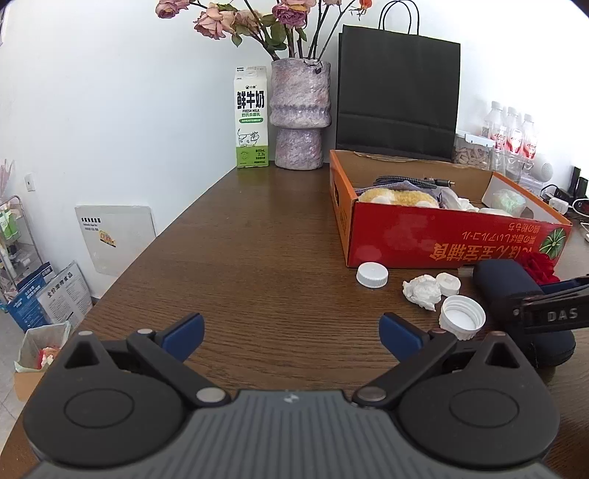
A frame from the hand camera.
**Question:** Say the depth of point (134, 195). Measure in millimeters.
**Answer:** I'd say 791 mm.

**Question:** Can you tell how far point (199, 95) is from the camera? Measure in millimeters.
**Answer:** It's 611 mm away.

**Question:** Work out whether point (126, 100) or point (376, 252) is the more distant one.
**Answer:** Point (126, 100) is deeper.

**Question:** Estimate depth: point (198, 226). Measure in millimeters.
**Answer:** 345 mm.

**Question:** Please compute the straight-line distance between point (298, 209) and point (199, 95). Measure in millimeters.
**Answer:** It comes to 475 mm.

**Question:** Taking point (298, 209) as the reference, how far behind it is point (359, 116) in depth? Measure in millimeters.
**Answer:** 104 mm, approximately.

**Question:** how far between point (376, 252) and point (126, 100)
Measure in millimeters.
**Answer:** About 820 mm apart.

